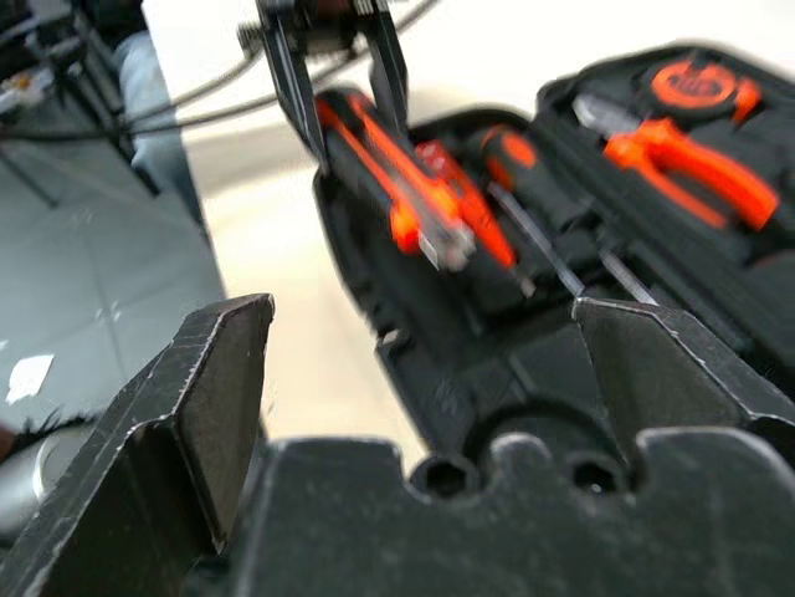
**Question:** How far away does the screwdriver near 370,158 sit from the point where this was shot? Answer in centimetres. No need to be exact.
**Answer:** 23

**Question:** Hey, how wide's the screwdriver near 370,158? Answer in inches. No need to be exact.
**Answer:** 1

